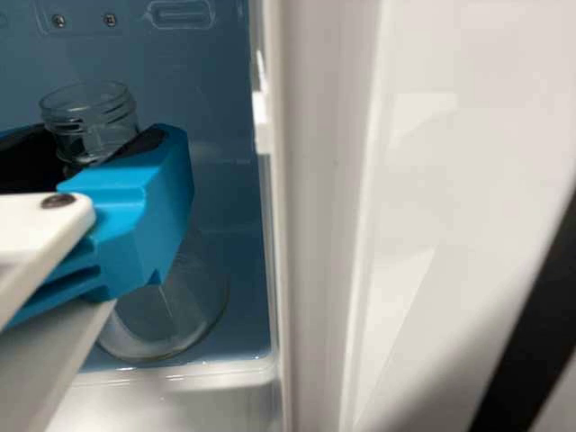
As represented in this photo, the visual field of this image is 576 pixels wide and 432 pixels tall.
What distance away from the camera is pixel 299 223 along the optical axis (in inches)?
2.99

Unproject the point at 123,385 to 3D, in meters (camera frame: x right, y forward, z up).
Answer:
(-0.084, 0.207, -0.088)

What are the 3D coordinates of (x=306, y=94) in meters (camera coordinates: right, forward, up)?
(0.004, 0.063, 0.019)

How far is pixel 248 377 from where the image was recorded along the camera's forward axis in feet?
0.683

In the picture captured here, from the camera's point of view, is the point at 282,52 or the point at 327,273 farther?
the point at 327,273

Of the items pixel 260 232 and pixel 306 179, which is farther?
pixel 260 232

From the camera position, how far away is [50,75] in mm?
242

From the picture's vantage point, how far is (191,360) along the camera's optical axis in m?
0.218

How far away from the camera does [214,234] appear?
315 mm

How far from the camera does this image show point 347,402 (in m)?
0.090

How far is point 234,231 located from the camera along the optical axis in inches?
12.45

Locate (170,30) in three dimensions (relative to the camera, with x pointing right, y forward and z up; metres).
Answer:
(-0.068, 0.237, 0.112)

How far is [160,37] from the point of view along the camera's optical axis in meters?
0.239

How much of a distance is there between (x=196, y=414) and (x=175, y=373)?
0.090 feet

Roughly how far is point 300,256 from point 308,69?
3.7cm

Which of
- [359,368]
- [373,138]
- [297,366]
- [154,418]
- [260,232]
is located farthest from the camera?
[260,232]

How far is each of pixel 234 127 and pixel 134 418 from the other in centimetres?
18.6

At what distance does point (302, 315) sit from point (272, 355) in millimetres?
139

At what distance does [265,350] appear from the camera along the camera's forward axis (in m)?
0.221

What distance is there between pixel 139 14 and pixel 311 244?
216mm

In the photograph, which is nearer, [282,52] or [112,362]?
[282,52]

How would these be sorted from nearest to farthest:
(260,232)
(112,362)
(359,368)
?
(359,368)
(112,362)
(260,232)

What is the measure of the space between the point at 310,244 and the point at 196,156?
224 millimetres
